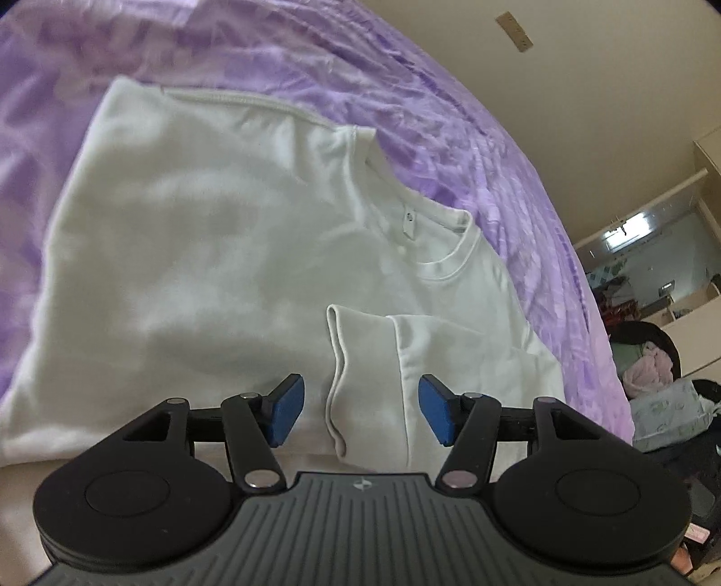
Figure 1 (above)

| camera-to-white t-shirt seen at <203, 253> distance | 158 millimetres |
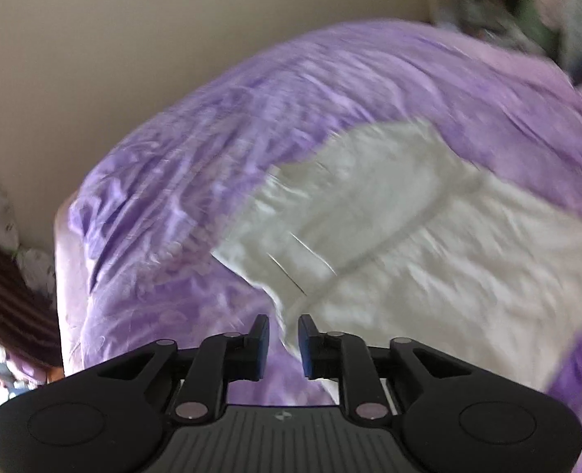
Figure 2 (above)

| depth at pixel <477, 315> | 355 millimetres |
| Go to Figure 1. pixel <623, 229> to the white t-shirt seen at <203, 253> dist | 3005 millimetres |
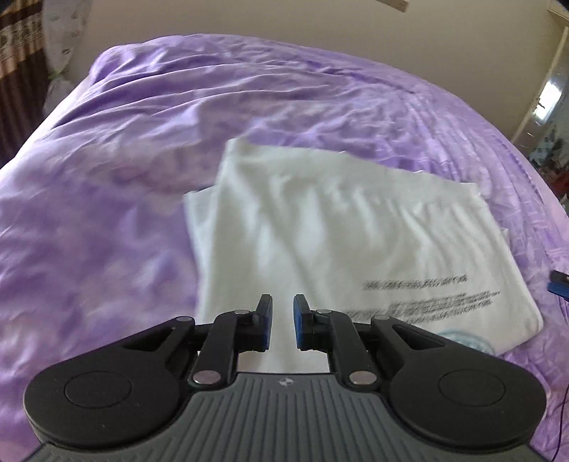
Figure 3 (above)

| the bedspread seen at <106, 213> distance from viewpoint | 229 millimetres |
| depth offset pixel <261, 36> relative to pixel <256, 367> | 1051 millimetres |
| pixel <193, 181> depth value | 291 millimetres |
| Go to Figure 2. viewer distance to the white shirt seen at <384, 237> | 480 millimetres |
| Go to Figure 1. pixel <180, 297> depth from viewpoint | 142 millimetres |
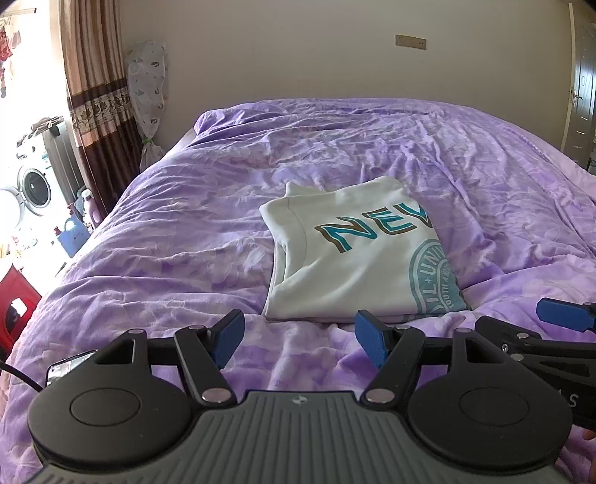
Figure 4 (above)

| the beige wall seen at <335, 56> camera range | 1621 millimetres |
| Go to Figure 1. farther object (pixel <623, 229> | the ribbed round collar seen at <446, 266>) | pixel <623, 229> |
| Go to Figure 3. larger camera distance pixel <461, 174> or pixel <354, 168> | pixel <461, 174> |
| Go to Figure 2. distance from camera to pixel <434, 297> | 391 millimetres |
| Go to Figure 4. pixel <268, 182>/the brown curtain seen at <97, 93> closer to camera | pixel <268, 182> |
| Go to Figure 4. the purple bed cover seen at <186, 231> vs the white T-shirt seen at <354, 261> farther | the purple bed cover |
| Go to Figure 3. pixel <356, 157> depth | 403 millimetres |
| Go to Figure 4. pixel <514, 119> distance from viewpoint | 1732 millimetres |
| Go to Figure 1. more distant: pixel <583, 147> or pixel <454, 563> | pixel <583, 147> |
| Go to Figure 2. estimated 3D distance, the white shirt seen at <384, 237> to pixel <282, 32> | 1871 millimetres |
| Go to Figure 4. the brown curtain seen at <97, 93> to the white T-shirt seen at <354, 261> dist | 1700 millimetres |
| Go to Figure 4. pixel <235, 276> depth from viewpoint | 340 millimetres |
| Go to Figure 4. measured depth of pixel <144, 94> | 1524 millimetres |
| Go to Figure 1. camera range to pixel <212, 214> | 167 millimetres |
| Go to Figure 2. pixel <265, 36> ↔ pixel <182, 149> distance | 1415 millimetres |
